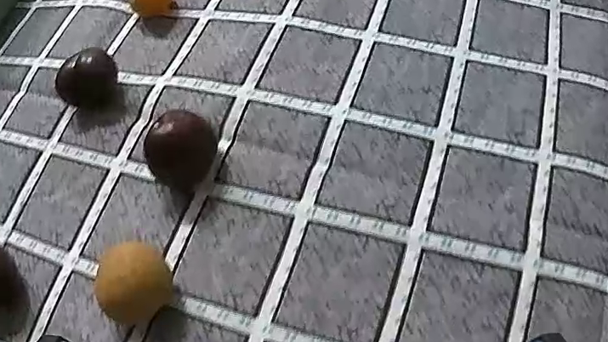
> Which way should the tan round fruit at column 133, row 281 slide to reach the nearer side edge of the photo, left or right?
Left
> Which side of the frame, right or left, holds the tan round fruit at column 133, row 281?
Left
